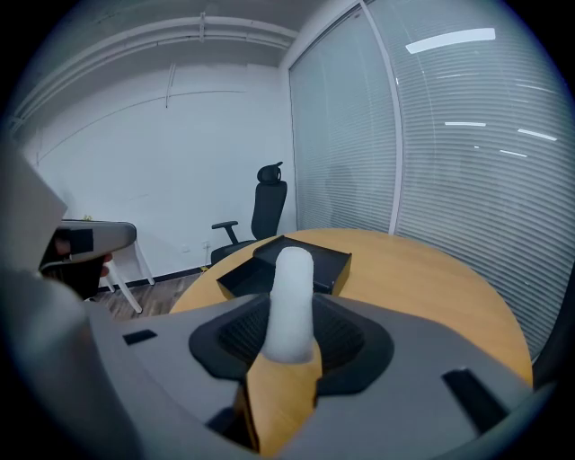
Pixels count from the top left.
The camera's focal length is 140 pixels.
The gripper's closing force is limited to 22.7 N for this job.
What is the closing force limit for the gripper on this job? The gripper's closing force is limited to 22.7 N.
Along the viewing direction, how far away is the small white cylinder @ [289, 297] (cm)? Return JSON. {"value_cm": 10.1}
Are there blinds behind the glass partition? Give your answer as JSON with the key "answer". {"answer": "yes"}
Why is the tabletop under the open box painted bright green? The tabletop isn't green; it is a light wood colour.
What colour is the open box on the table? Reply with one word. Black
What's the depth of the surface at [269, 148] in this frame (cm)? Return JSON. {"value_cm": 139.2}
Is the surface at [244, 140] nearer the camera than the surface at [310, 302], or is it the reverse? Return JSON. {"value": "surface at [310, 302]"}
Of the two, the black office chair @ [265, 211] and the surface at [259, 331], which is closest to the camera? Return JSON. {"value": "surface at [259, 331]"}
